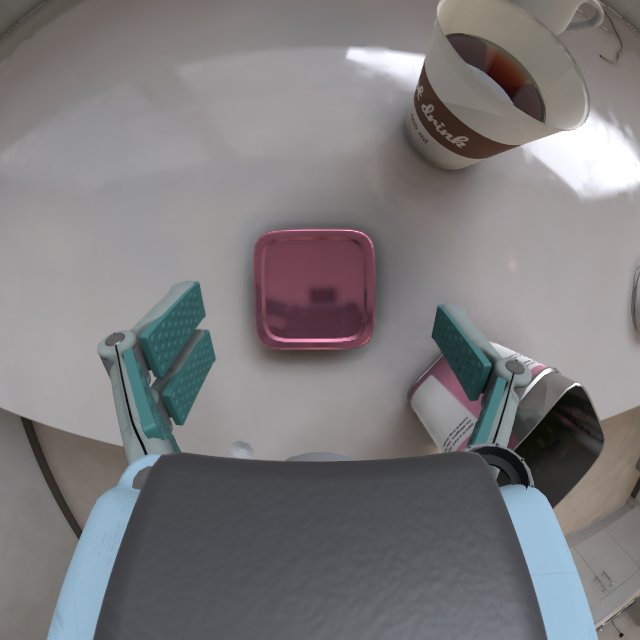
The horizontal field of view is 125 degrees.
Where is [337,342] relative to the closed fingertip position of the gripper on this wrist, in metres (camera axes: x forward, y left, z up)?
(0.052, -0.011, -0.011)

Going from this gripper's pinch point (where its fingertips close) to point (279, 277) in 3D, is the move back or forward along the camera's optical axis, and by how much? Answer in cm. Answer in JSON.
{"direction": "forward", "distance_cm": 4.7}

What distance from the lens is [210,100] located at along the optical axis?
0.570 feet

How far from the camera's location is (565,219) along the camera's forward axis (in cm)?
18.5

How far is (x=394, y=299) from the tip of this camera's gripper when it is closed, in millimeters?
85

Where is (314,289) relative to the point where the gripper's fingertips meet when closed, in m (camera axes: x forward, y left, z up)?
(0.047, 0.004, 0.022)

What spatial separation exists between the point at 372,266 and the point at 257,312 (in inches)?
3.04

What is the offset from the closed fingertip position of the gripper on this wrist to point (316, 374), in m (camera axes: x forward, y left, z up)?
(0.074, 0.003, -0.036)

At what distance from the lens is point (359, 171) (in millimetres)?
184

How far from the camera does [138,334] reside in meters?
0.089

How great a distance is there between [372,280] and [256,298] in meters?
0.073

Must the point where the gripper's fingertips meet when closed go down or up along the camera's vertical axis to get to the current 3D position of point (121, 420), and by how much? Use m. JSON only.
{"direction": "down", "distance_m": 0.022}

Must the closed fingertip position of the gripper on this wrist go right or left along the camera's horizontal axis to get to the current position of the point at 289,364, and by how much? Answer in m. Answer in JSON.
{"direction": "left", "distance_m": 0.022}

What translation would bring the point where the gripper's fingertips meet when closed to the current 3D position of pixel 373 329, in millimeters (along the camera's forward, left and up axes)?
(51, -34, -3)

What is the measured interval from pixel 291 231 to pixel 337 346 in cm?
7.7

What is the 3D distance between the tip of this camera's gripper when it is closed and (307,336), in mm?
54

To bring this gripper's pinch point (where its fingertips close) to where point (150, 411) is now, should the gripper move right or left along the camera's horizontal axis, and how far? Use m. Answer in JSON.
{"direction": "left", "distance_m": 0.039}

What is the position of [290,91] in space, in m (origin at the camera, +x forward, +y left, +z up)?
(0.173, 0.022, 0.172)

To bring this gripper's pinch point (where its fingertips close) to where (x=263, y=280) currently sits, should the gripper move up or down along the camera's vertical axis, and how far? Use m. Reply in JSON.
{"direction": "up", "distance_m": 0.027}

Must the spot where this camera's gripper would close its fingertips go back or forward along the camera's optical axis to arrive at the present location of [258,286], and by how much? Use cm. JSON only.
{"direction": "forward", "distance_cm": 4.7}
